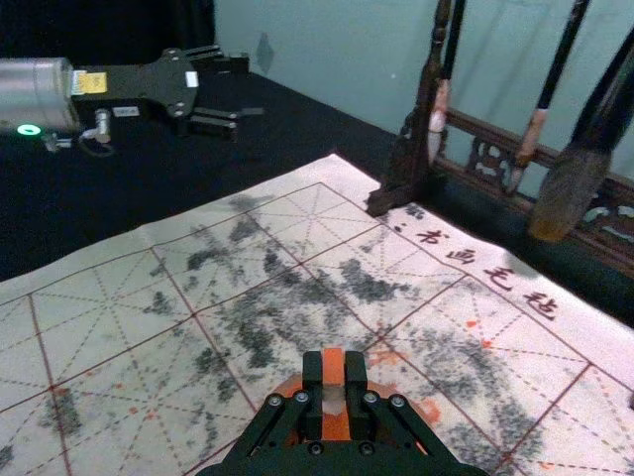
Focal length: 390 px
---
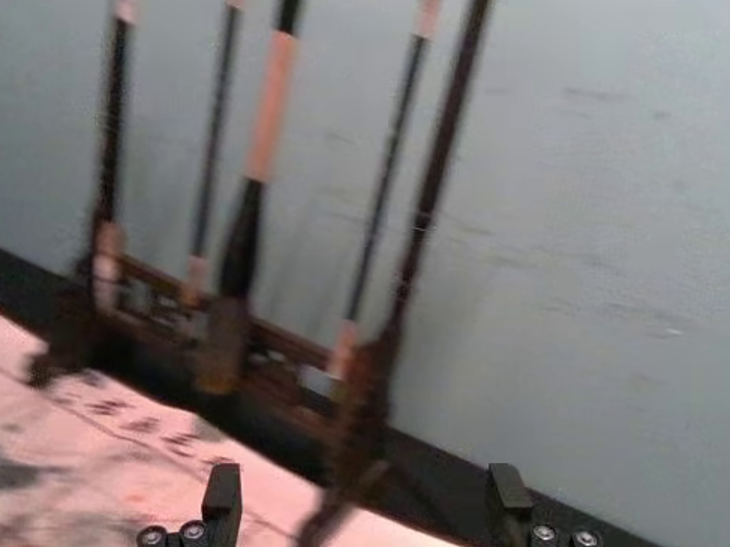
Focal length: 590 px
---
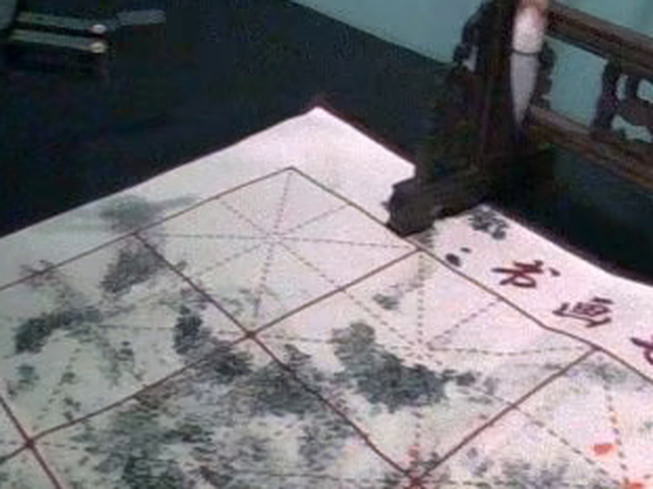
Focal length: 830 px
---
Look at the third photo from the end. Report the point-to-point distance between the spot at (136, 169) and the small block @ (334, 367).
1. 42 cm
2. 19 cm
1. 42 cm
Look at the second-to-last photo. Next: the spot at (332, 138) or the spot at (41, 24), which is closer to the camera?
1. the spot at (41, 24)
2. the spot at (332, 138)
2. the spot at (332, 138)
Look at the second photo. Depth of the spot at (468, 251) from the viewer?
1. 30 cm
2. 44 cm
2. 44 cm
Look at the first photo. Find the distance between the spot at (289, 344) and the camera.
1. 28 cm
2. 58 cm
1. 28 cm
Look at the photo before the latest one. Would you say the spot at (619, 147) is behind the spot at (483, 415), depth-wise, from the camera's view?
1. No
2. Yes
1. No
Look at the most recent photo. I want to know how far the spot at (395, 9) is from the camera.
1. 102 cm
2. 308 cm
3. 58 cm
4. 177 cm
3. 58 cm
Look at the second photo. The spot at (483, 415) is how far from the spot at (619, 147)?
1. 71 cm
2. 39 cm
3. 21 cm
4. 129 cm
3. 21 cm
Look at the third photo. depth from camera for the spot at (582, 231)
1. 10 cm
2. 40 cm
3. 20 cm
2. 40 cm
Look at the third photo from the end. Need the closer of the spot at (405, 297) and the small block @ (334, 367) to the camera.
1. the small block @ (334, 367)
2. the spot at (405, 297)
1. the small block @ (334, 367)
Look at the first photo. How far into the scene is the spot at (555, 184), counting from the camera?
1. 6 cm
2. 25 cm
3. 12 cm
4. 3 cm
2. 25 cm
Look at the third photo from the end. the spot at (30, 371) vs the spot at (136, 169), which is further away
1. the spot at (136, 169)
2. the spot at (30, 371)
1. the spot at (136, 169)
